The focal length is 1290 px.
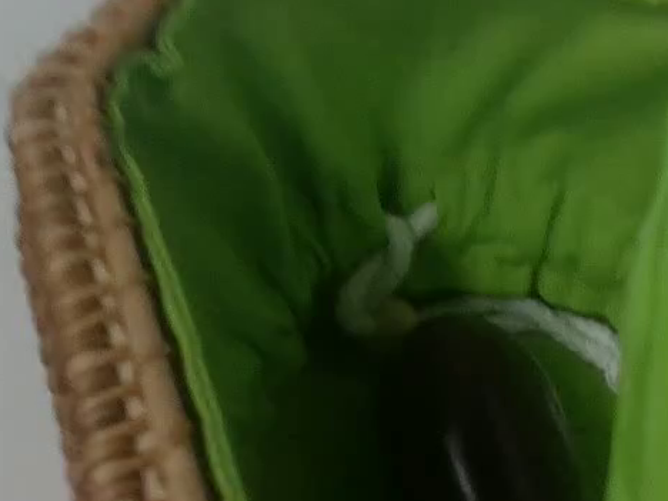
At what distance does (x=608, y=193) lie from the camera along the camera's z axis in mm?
318

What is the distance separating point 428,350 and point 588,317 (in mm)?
50

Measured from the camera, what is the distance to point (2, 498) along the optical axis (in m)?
0.342

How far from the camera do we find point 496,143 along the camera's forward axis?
12.48 inches

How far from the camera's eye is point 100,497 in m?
0.203

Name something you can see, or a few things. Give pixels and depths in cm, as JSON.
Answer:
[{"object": "dark purple eggplant", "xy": [477, 464], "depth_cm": 29.0}]

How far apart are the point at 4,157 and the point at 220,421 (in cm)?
24.0

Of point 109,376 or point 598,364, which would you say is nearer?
point 109,376

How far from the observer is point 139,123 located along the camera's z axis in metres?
0.250

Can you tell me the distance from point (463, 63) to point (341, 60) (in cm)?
3.0

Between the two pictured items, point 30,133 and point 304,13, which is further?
point 304,13

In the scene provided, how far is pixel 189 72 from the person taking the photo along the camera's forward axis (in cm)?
26.2

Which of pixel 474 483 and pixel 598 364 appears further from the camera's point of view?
pixel 598 364

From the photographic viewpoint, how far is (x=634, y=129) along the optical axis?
0.307 metres

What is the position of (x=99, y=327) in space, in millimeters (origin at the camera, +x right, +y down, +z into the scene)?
(-40, 13, 218)

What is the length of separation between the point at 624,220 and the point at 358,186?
2.61 inches

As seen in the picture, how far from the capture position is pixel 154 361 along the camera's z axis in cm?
20.8

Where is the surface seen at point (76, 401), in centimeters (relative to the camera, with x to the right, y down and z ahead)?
(-4.3, 2.5, 21.6)
